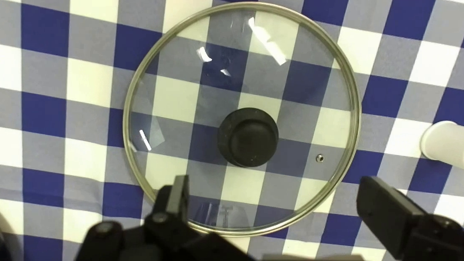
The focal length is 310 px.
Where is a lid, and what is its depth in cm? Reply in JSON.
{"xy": [242, 110], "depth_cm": 28.9}
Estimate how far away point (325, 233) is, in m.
0.375
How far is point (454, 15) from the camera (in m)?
0.309
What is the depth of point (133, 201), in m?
0.350
